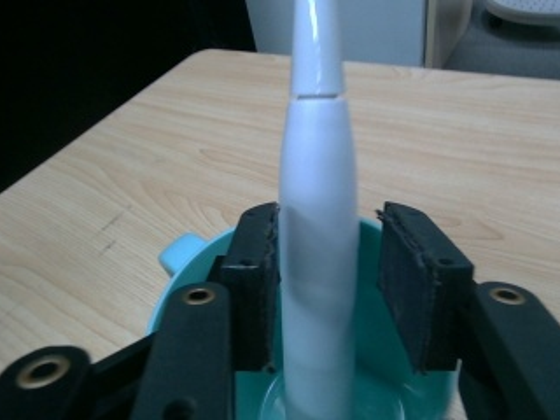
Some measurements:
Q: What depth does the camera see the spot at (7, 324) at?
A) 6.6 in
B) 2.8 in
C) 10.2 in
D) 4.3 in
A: C
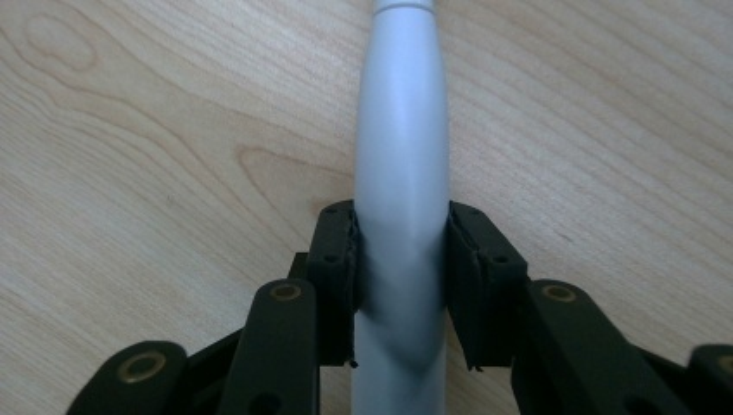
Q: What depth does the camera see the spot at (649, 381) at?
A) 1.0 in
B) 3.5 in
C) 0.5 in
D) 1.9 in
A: D
